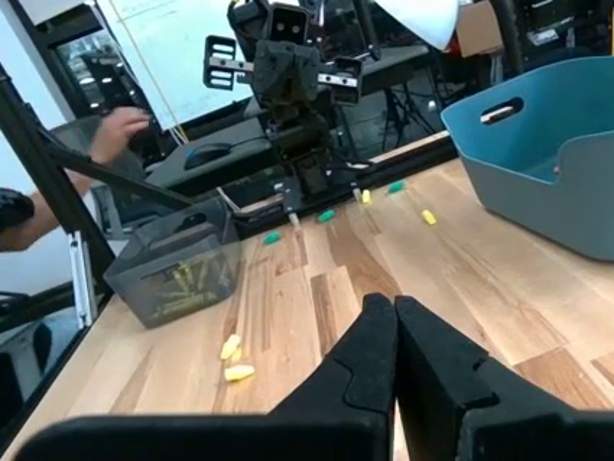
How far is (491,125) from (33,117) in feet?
2.062

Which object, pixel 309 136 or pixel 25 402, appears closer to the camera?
pixel 25 402

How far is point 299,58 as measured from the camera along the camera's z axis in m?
0.535

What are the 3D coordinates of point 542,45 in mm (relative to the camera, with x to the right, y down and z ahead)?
(1137, -894, 2159)

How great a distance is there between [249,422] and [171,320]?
58.9 centimetres

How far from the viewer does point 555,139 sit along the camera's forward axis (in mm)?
553

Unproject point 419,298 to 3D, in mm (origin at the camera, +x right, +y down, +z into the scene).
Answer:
(105, 63, 426)

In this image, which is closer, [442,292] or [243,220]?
[442,292]

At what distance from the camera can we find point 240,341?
48.2 centimetres

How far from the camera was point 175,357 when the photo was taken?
1.653ft

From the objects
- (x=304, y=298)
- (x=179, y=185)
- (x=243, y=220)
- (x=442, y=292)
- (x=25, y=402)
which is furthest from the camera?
(x=179, y=185)

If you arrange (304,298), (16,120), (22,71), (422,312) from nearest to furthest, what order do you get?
(422,312), (304,298), (16,120), (22,71)

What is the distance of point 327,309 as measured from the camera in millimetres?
472

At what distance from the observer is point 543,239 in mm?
432

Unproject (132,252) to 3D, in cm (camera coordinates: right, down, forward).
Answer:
(-23.4, 3.0, 65.6)

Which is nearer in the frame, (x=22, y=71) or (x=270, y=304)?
(x=270, y=304)

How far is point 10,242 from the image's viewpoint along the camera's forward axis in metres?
0.810

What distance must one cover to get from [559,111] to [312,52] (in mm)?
304

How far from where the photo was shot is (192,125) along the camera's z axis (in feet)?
11.676

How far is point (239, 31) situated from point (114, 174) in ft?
0.937

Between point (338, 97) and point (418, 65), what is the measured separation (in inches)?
23.06

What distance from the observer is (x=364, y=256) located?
551 mm

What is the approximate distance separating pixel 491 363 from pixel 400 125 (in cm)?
351.7
